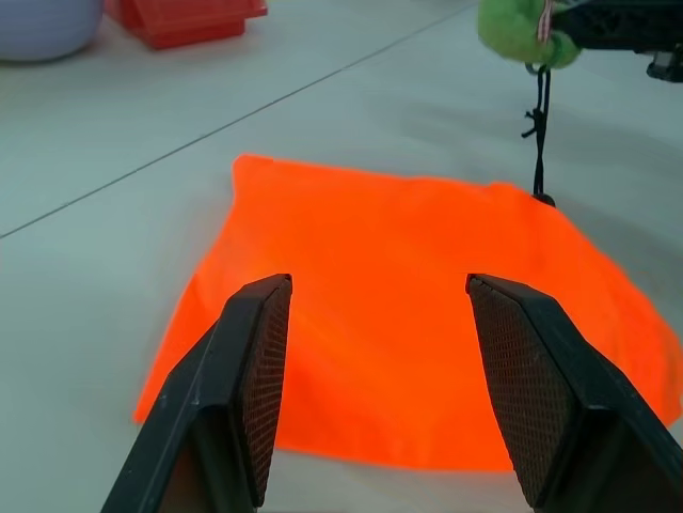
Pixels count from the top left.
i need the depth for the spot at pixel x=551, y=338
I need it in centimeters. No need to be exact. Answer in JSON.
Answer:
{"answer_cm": 7}
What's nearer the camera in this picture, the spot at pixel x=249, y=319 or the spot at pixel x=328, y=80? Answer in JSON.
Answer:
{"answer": "spot at pixel x=249, y=319"}
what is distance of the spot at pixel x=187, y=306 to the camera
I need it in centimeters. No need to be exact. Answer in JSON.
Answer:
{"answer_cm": 19}
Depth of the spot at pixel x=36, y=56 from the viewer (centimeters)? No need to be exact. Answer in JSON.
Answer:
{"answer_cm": 33}
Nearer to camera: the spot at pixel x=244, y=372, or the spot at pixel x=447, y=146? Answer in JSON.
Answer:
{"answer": "spot at pixel x=244, y=372"}
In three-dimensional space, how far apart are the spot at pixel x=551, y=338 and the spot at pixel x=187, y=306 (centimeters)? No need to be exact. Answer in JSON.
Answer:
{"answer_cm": 16}
